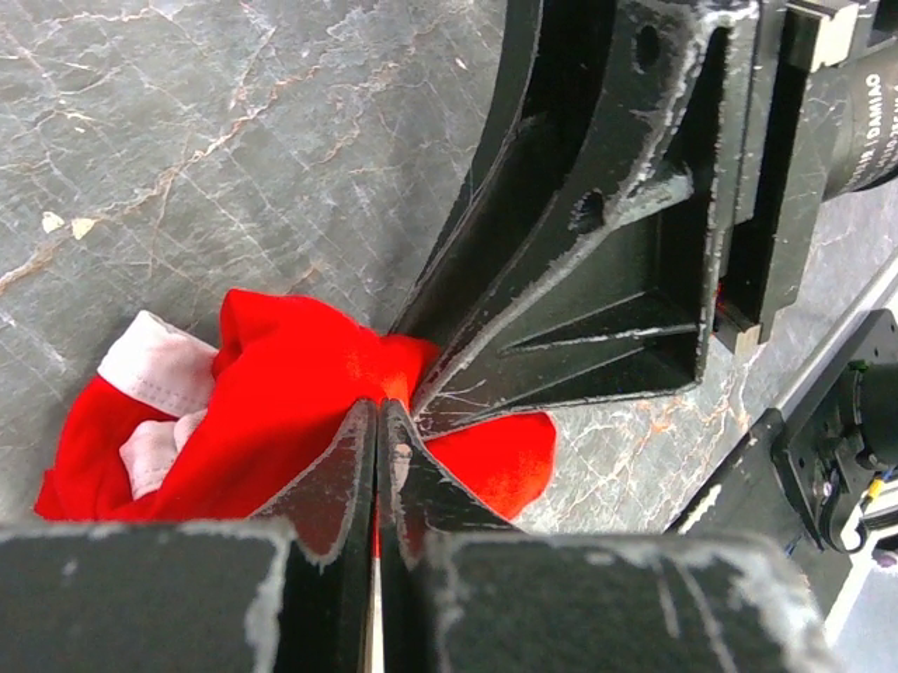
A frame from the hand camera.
To reach the red cloth seen at (x=303, y=363), the hand has to go left.
The range from the camera to the red cloth seen at (x=303, y=363) is 14 cm.
